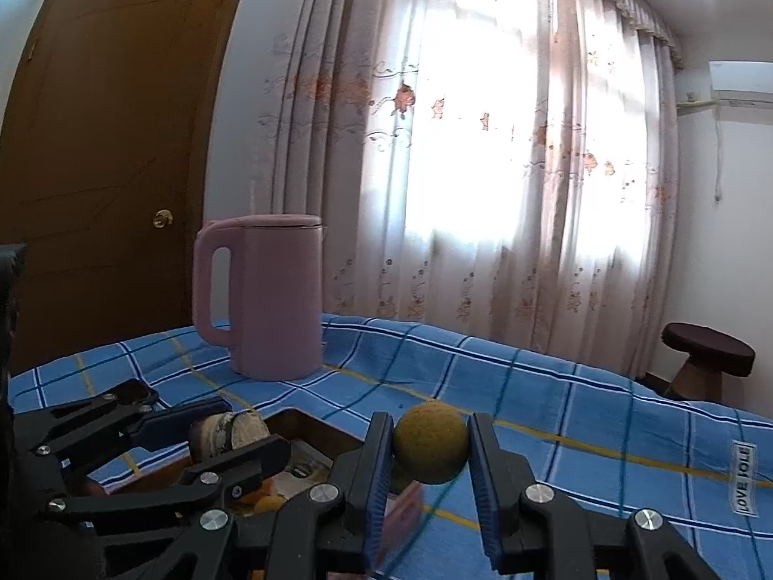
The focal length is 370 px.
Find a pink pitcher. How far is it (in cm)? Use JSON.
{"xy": [274, 338], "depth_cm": 44.8}
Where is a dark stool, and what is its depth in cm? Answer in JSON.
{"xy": [713, 352], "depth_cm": 145.6}
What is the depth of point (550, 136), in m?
1.273
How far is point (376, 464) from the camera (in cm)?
9.0
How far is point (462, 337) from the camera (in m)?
0.506
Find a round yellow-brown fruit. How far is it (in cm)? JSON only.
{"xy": [430, 435], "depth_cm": 10.7}
